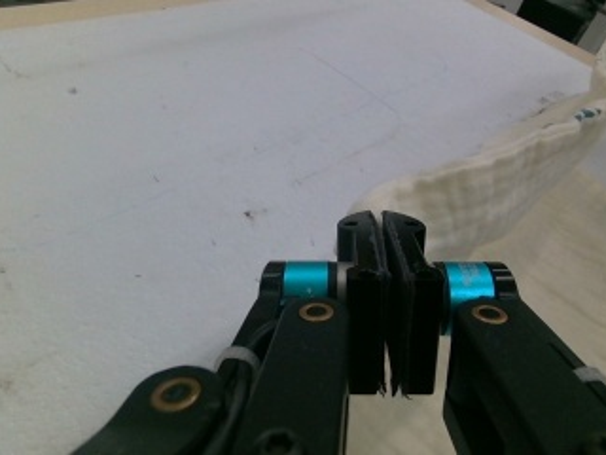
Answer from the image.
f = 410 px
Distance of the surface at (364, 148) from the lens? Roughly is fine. 0.29 meters
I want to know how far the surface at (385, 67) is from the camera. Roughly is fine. 0.38 meters
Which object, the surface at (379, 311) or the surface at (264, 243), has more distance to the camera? The surface at (264, 243)
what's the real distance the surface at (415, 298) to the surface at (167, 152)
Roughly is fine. 0.22 meters
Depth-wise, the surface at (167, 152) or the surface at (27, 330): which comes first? The surface at (27, 330)
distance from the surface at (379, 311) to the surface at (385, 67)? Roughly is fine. 0.35 meters
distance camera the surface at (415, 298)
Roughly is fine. 0.08 meters
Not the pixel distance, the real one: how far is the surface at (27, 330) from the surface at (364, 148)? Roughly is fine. 0.22 meters
